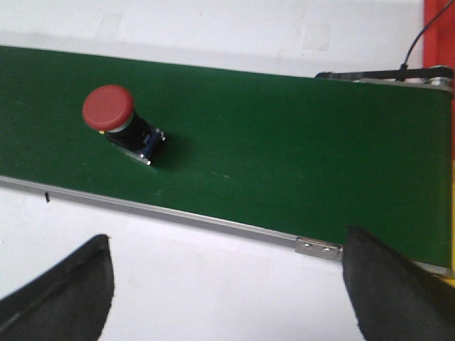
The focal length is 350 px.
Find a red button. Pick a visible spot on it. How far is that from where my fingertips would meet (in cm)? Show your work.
Where the fingertips would meet: at (233, 258), depth ≈ 11.7 cm
Red button: at (108, 108), depth ≈ 24.0 cm
Forward = object depth - fingertip depth = 24.0 - 11.7 = 12.3 cm
Right of the fingertips ≈ -8.3 cm
Down from the fingertips ≈ -6.9 cm
Total distance = √(forward² + right² + down²) = √(12.3² + (-8.3)² + (-6.9)²) = 16.4 cm
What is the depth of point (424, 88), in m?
0.30
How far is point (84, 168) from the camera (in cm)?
32.0
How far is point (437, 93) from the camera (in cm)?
30.1
